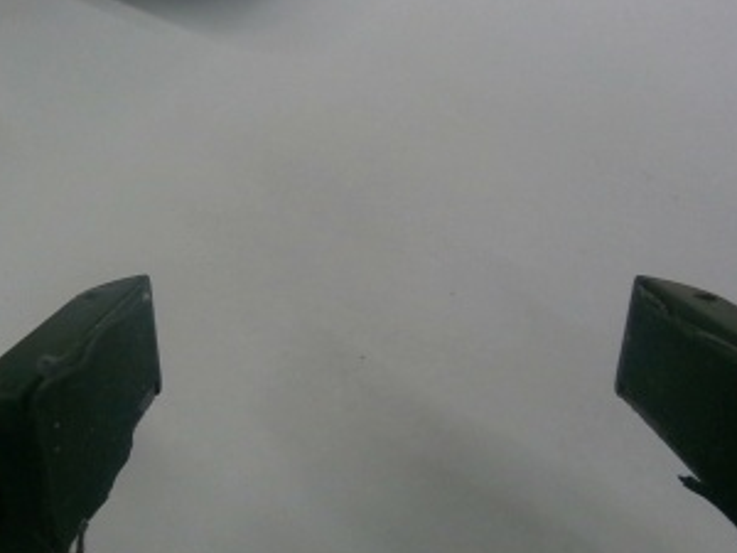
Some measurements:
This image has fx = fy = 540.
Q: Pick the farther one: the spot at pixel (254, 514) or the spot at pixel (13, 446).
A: Looks like the spot at pixel (254, 514).
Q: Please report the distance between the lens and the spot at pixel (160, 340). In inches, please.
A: Looks like 5.5 inches.
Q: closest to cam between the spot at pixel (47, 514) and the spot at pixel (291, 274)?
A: The spot at pixel (47, 514) is the nearer one.
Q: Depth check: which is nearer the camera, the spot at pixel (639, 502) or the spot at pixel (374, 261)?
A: That's the spot at pixel (639, 502).
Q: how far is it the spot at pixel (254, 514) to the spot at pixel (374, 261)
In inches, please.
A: 3.0 inches or so.
